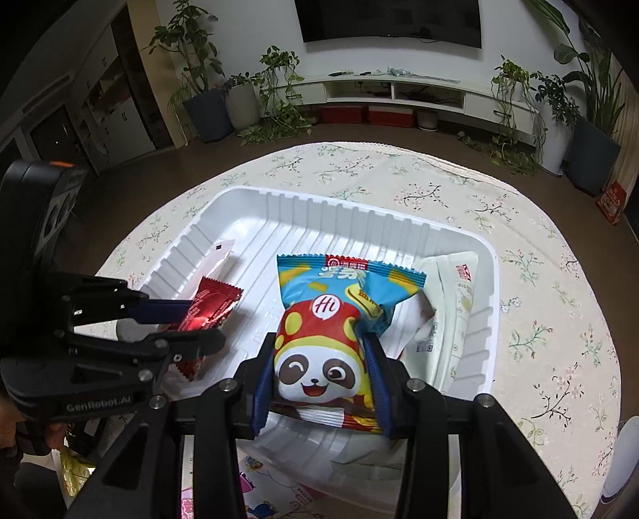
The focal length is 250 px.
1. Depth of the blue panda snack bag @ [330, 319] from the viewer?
0.102m, roughly.
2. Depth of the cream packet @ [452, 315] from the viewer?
0.113m, roughly.
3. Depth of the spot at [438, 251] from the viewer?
0.179m, roughly.
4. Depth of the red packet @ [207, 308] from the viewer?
0.152m, roughly.
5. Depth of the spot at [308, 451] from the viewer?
0.118m, roughly.
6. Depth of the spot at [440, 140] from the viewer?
1.438m, roughly.
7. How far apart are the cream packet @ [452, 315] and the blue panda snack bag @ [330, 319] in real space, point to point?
I'd say 0.065m.
